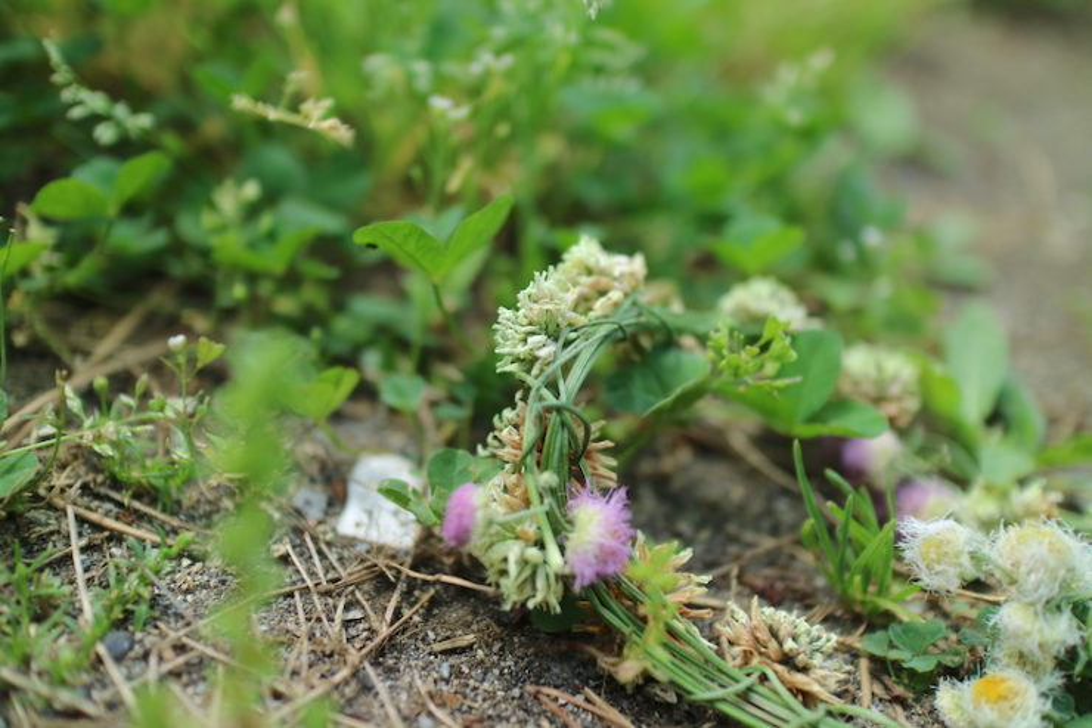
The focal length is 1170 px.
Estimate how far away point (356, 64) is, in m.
0.28
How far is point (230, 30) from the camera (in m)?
0.28
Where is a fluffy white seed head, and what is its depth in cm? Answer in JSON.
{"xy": [1032, 637], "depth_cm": 17.8}
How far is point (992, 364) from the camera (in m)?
0.26
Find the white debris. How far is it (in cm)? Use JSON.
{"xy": [377, 507], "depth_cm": 21.3}
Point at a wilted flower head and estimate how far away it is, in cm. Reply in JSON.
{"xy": [564, 303], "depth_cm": 19.7}
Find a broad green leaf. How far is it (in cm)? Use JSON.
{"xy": [430, 247], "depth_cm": 20.6}
